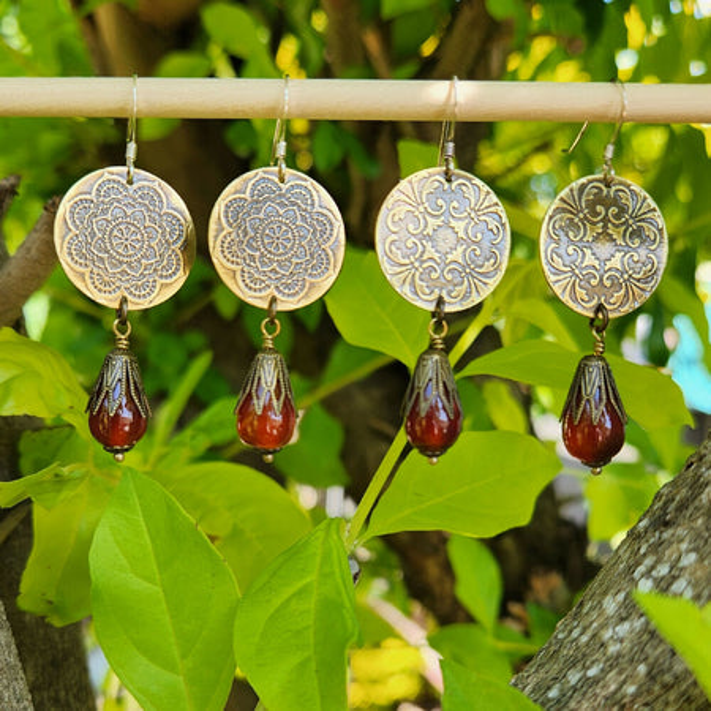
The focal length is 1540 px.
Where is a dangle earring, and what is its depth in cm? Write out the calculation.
Position in the image: (601, 288)
Opposite edges: (591, 471), (620, 86)
Span in pixels = sqrt((620 - 591)^2 + (471 - 86)^2) = 386 px
Physical span: about 6.2 cm
Depth = focal length * physical span / span in pixels = 1540 * 6.2 / 386 = 24.7 cm
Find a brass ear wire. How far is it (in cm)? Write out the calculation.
Position in the image: (131, 135)
Opposite edges: (128, 184), (135, 75)
Span in pixels = sqrt((135 - 128)^2 + (184 - 75)^2) = 109 px
Physical span: about 1.7 cm
Depth = focal length * physical span / span in pixels = 1540 * 1.7 / 109 = 24.0 cm
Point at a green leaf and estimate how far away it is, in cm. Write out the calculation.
Position in the image: (468, 487)
Opposite edges: (372, 517), (556, 460)
Span in pixels = sqrt((556 - 372)^2 + (517 - 460)^2) = 193 px
Physical span: about 3.2 cm
Depth = focal length * physical span / span in pixels = 1540 * 3.2 / 193 = 25.5 cm
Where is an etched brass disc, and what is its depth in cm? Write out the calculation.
Position in the image: (124, 237)
Opposite edges: (70, 190), (179, 286)
Span in pixels = sqrt((179 - 70)^2 + (286 - 190)^2) = 145 px
Physical span: about 2.3 cm
Depth = focal length * physical span / span in pixels = 1540 * 2.3 / 145 = 24.4 cm
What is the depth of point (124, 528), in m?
0.223
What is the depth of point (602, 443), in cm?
24.2
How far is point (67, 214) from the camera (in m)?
0.244
